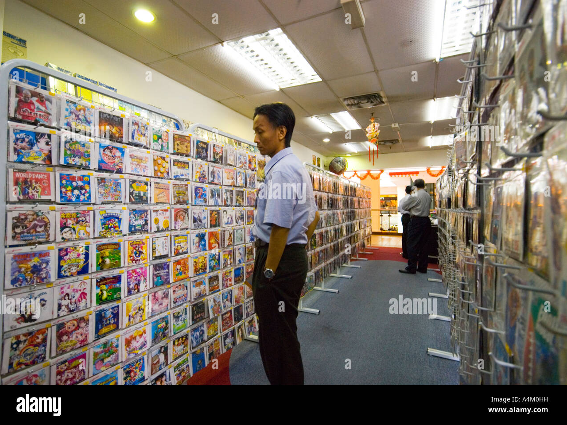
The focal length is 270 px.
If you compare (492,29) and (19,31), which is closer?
(492,29)

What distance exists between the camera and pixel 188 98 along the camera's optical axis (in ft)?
13.9

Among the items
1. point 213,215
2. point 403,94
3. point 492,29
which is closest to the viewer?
point 492,29

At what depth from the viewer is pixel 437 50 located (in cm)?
326

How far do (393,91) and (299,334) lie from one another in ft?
13.0

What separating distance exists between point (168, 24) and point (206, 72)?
1038 mm

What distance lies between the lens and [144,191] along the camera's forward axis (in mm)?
1480

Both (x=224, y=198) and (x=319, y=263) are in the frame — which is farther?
(x=319, y=263)

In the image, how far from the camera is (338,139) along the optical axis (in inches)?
295

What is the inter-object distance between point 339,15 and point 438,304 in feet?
11.3

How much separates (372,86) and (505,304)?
4.26 m

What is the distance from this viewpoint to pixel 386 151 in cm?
894

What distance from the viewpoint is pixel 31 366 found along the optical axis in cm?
104

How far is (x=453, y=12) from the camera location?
2.64 meters

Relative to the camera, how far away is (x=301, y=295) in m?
3.12

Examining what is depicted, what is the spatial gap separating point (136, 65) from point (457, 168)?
149 inches

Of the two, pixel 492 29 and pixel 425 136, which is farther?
pixel 425 136

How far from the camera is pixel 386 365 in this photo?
2086 millimetres

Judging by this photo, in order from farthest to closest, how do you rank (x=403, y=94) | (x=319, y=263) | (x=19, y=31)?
1. (x=403, y=94)
2. (x=319, y=263)
3. (x=19, y=31)

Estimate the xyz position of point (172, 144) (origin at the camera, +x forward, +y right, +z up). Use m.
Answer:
(1.65, -0.68, 0.41)

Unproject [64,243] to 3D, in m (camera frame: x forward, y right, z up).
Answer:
(1.14, -0.92, -0.13)

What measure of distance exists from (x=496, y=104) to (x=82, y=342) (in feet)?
5.77

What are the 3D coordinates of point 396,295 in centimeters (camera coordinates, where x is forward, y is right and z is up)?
(374, 155, -113)
